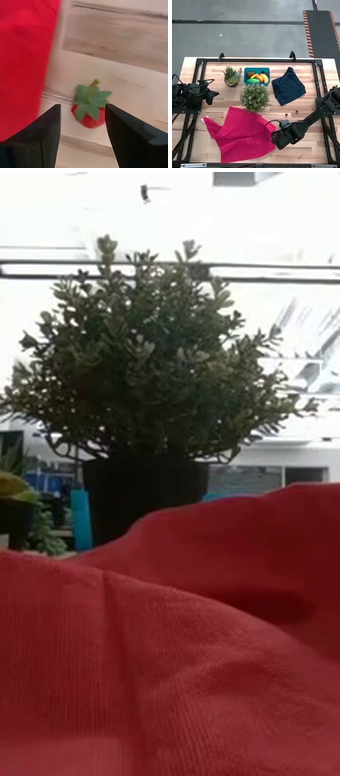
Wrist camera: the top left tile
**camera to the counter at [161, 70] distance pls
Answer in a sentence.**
The camera is separated from the counter at [161, 70] by 13.4 centimetres.

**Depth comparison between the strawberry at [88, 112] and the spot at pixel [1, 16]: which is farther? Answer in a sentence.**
Of the strawberry at [88, 112] and the spot at pixel [1, 16], the one sitting further away is the strawberry at [88, 112].

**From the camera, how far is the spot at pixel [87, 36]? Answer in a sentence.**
Measured from the camera, the spot at pixel [87, 36] is 12.7 centimetres away.

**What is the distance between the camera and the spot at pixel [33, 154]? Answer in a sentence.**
The scene depth at the spot at pixel [33, 154] is 4.9 centimetres.

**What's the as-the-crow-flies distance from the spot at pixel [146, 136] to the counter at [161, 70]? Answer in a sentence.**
Taking depth into account, the spot at pixel [146, 136] and the counter at [161, 70] are 8.7 centimetres apart.

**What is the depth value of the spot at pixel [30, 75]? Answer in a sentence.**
The spot at pixel [30, 75] is at a depth of 11.6 centimetres.

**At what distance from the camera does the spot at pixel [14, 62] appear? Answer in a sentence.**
The z-distance from the camera to the spot at pixel [14, 62] is 10.5 centimetres.

